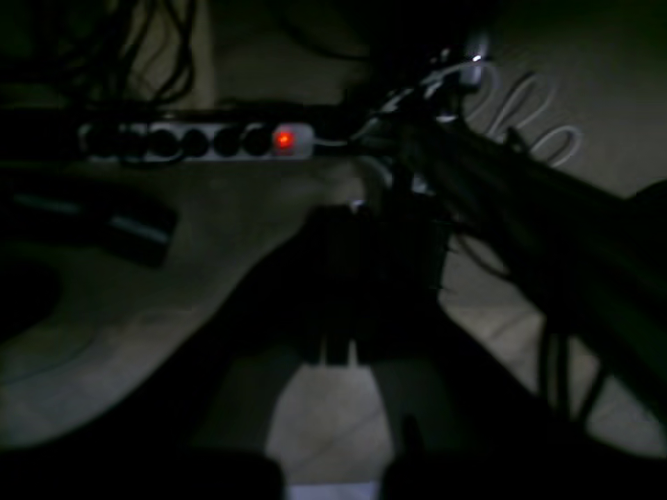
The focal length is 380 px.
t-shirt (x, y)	Not in view
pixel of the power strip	(196, 142)
